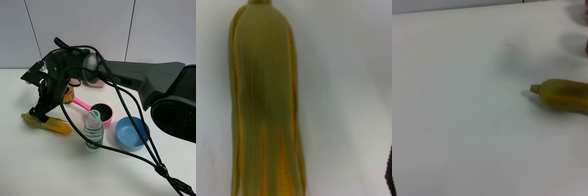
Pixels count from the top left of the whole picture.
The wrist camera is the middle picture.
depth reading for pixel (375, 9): 20.0 cm
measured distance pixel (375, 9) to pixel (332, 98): 7.8 cm
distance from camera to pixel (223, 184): 19.0 cm
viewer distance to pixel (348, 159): 19.7 cm
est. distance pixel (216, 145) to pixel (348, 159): 10.3 cm
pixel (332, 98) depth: 19.7 cm
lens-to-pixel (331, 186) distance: 19.5 cm
